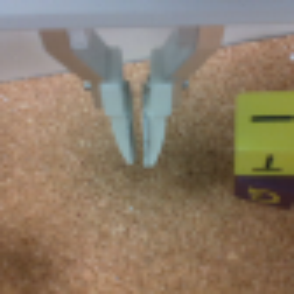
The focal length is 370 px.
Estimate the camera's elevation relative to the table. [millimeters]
237 mm
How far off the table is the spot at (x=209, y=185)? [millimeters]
0 mm
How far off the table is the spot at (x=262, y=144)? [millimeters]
68 mm
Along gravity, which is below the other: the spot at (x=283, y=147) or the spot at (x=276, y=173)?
The spot at (x=276, y=173)
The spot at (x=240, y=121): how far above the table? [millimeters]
68 mm
